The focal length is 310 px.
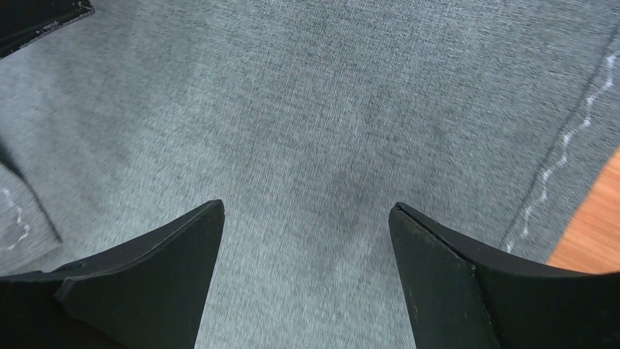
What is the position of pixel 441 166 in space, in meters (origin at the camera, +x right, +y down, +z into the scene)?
(0.080, -0.004, 0.182)

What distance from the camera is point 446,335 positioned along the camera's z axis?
8.9cm

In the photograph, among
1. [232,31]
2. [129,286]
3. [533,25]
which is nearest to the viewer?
[129,286]

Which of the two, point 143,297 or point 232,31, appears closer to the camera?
point 143,297

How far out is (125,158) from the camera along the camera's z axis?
23.7 centimetres

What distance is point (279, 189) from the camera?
20.9cm

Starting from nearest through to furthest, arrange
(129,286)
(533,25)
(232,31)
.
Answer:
(129,286)
(533,25)
(232,31)

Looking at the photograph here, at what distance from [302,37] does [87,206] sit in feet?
0.70

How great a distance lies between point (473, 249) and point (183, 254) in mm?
90

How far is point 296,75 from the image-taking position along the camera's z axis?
19.9 centimetres

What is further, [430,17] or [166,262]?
[430,17]

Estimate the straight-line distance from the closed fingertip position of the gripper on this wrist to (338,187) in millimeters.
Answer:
54

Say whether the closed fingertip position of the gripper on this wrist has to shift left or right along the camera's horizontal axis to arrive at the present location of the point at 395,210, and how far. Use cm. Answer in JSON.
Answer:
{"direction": "right", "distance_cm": 4.1}

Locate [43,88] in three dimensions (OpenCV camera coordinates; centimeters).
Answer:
(-21.2, -6.8, 24.9)

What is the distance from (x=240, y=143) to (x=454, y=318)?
0.541ft

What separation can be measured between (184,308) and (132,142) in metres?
0.17

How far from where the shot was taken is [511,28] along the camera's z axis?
0.546 ft

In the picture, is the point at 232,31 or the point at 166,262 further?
the point at 232,31

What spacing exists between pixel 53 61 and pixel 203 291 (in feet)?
0.79

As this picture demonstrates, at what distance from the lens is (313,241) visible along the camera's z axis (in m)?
0.21

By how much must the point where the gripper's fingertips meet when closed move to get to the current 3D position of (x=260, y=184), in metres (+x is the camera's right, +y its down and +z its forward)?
(-0.030, -0.009, 0.063)

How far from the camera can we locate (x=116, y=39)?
22.8 cm

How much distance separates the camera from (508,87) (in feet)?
0.56

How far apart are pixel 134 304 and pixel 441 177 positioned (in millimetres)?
164

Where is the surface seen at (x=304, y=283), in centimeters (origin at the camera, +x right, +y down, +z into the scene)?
(-0.1, 7.4, 21.0)

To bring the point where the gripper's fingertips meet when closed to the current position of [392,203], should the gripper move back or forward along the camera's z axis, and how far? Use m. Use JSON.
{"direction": "forward", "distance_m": 0.042}

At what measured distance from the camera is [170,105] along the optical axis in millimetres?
223
